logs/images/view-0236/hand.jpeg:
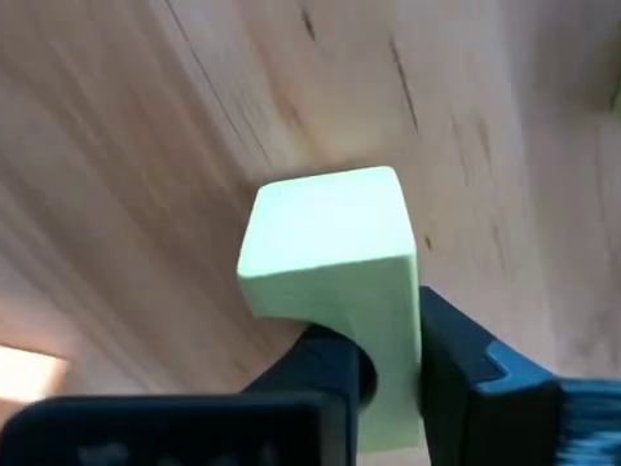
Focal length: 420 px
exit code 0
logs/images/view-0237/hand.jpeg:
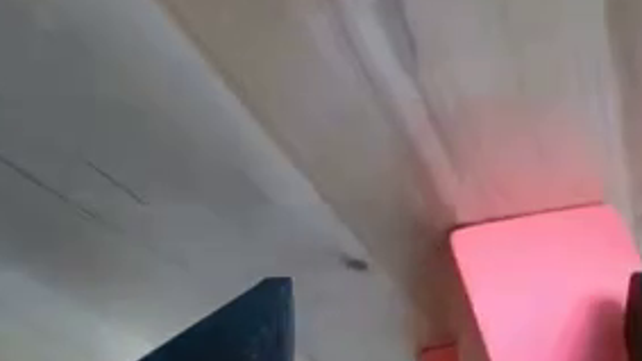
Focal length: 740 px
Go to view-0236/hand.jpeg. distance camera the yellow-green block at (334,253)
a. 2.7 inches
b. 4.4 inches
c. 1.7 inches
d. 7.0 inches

a.

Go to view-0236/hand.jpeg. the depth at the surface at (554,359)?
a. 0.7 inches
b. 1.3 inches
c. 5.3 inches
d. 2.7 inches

c.

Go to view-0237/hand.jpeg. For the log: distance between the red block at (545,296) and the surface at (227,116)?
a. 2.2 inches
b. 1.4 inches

a.

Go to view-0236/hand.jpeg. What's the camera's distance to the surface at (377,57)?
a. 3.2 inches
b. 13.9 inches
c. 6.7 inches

a.

